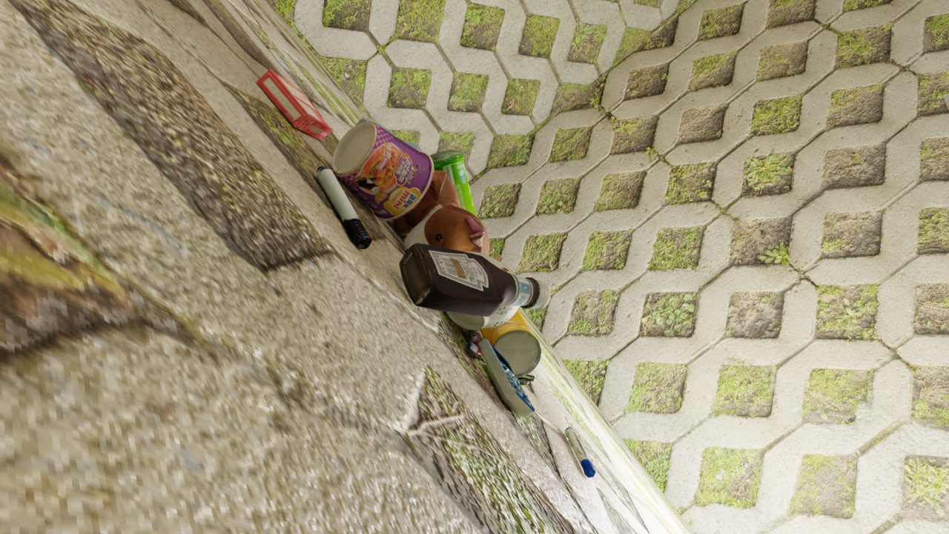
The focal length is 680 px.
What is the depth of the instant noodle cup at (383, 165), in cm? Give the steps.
Opposite edges: (337, 145), (422, 198)
Real size parallel to the image plane ≈ 13.2 cm
Size in pixels = √((422 − 337)² + (198 − 145)²) = 100 px
Distance from the camera = focal length × real size / size in pixels = 680 × 13.2 / 100 = 89.8 cm
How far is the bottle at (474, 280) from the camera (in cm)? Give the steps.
Opposite edges: (400, 272), (549, 297)
Real size parallel to the image plane ≈ 17.3 cm
Size in pixels = √((549 − 400)² + (297 − 272)²) = 151 px
Distance from the camera = focal length × real size / size in pixels = 680 × 17.3 / 151 = 77.9 cm
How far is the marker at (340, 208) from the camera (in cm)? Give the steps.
Opposite edges: (320, 166), (366, 249)
Real size parallel to the image plane ≈ 9.7 cm
Size in pixels = √((366 − 320)² + (249 − 166)²) = 95 px
Distance from the camera = focal length × real size / size in pixels = 680 × 9.7 / 95 = 69.4 cm
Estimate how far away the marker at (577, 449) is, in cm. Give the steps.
Opposite edges: (566, 427), (592, 477)
Real size parallel to the image plane ≈ 8.4 cm
Size in pixels = √((592 − 566)² + (477 − 427)²) = 56 px
Distance from the camera = focal length × real size / size in pixels = 680 × 8.4 / 56 = 102.0 cm
